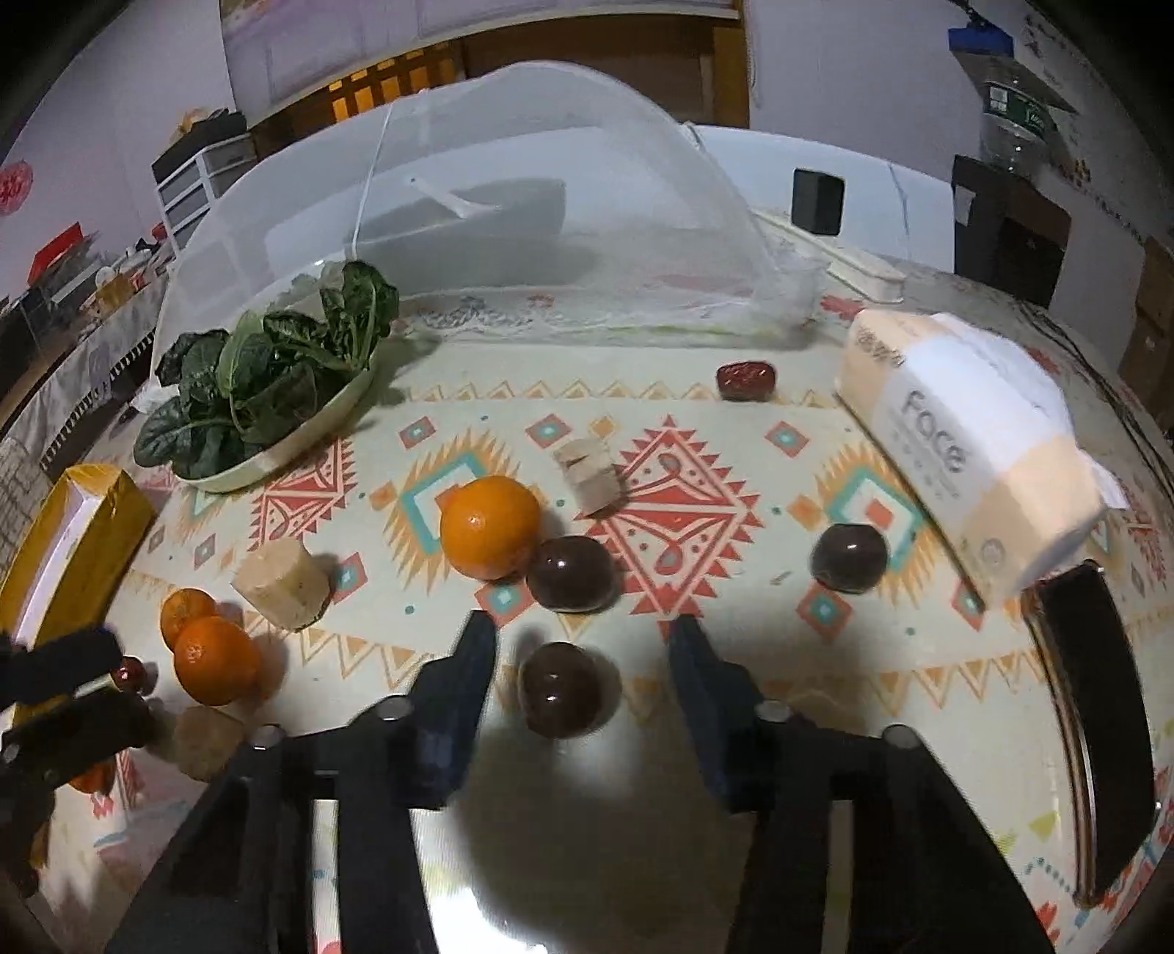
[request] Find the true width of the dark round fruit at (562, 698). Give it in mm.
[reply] 22 mm.
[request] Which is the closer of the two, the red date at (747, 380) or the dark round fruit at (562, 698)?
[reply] The dark round fruit.
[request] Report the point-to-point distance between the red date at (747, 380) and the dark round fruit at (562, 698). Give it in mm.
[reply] 167 mm.
